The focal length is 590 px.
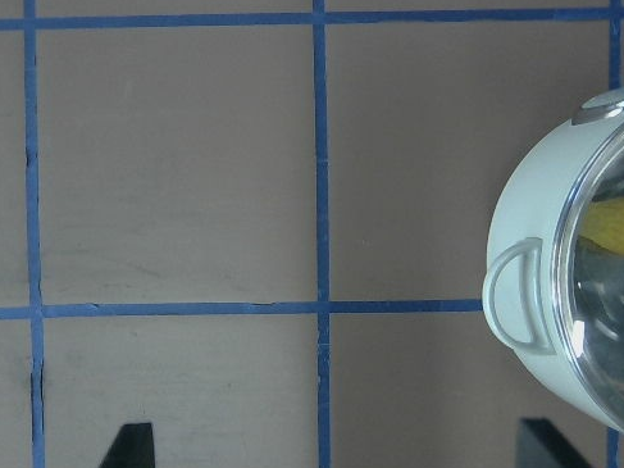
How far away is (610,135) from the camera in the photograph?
0.36 meters

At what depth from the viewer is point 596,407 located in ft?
1.23

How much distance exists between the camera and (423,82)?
1.594 ft

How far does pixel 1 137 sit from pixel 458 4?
39.0 cm

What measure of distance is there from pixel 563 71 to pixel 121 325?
0.42 meters

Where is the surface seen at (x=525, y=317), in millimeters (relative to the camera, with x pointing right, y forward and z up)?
(137, 387, -53)

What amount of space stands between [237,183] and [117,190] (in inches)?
3.93

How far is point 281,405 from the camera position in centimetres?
49.5

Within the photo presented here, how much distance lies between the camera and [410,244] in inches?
19.38

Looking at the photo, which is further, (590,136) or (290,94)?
(290,94)

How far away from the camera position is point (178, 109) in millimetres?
481

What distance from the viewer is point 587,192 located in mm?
359

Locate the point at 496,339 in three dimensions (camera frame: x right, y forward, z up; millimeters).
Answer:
(152, 498, -86)

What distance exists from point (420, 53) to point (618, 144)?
181mm

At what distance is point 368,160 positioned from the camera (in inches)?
19.21

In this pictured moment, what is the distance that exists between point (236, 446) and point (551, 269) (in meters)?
0.29

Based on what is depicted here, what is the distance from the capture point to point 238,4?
0.48 meters

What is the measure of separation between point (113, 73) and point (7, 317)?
0.725 ft

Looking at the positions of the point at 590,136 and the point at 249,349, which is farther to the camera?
the point at 249,349

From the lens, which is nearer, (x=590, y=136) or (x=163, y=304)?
(x=590, y=136)

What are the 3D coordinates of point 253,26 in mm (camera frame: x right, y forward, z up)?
(-48, 479, 170)
